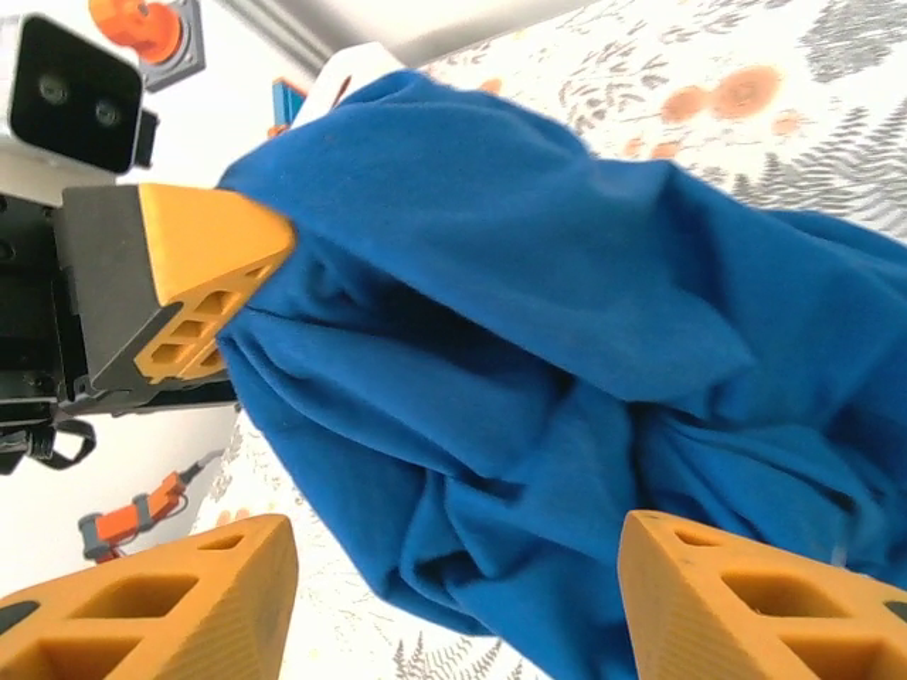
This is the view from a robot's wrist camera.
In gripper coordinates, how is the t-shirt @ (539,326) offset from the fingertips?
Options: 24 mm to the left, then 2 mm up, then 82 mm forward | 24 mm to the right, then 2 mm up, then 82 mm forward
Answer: 24 mm to the right, then 2 mm up, then 82 mm forward
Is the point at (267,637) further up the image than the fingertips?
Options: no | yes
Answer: no
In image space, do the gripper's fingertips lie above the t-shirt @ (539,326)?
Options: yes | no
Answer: no
